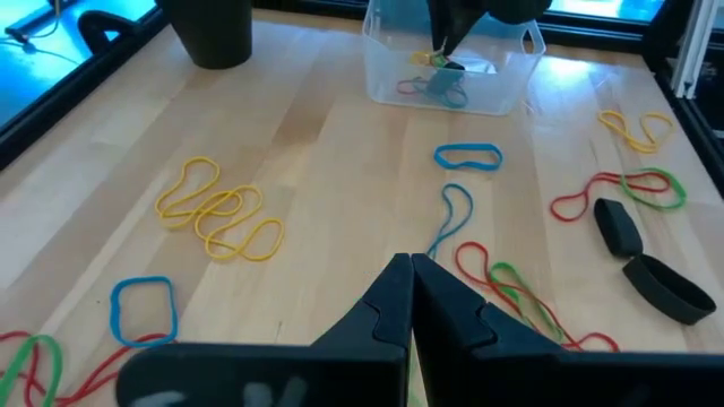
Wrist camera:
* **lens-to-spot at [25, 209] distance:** 32.7 centimetres
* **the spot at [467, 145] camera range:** 39.8 centimetres
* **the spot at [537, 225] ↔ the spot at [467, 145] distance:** 11.4 centimetres
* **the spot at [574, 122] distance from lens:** 43.6 centimetres
